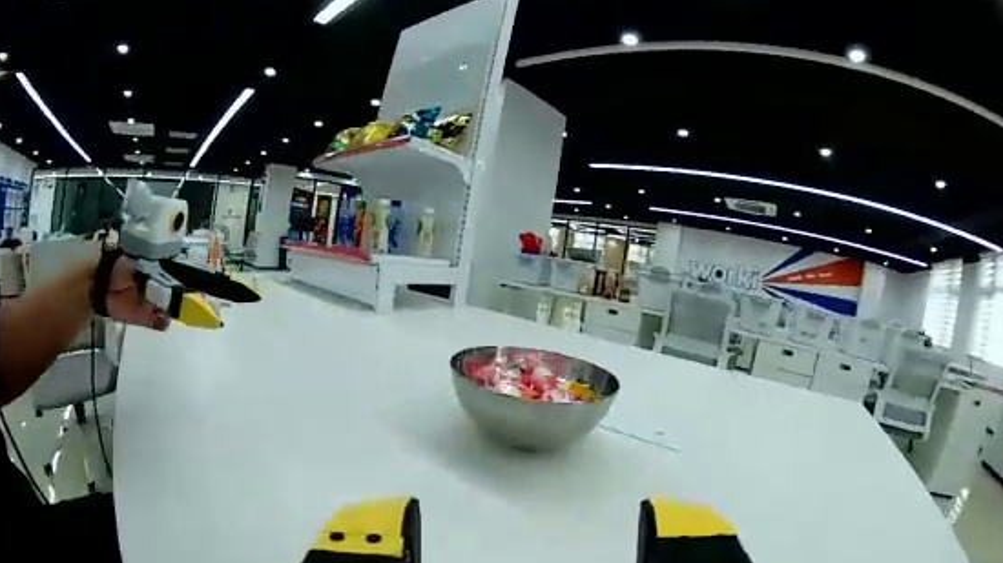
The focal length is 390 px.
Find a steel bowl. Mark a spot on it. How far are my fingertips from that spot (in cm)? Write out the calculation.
Where the fingertips would meet: at (555, 475), depth ≈ 12.8 cm
Steel bowl: at (526, 425), depth ≈ 38.0 cm
Forward = object depth - fingertip depth = 38.0 - 12.8 = 25.2 cm
Right of the fingertips ≈ -0.9 cm
Down from the fingertips ≈ 5.3 cm
Straight-line distance = sqrt(forward^2 + right^2 + down^2) = sqrt(25.2^2 + (-0.9)^2 + 5.3^2) = 25.8 cm
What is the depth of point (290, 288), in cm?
128.9
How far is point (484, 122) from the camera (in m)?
1.28
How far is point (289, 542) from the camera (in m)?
0.21
